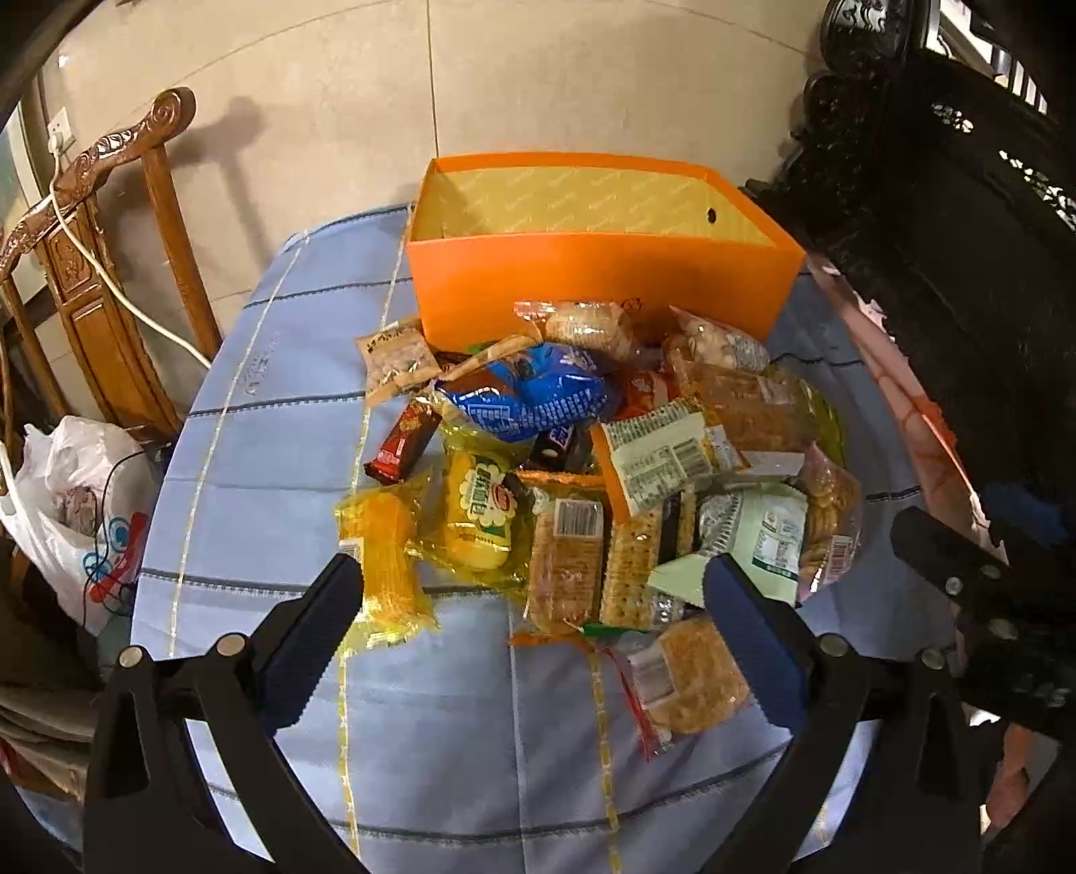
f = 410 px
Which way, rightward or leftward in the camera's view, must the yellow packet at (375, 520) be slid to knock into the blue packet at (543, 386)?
rightward
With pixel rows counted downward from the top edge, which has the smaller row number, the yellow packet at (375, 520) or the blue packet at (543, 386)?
the blue packet
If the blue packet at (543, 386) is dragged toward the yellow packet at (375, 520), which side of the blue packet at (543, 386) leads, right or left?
left
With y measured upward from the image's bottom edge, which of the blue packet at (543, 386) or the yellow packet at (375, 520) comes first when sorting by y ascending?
the yellow packet
